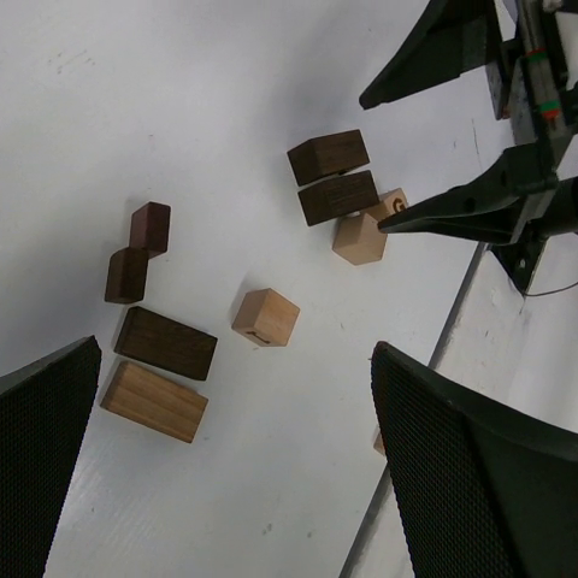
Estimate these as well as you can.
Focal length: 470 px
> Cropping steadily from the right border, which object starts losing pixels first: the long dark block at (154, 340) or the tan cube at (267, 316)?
the tan cube
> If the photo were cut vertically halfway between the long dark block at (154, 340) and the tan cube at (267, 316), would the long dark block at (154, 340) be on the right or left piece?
left
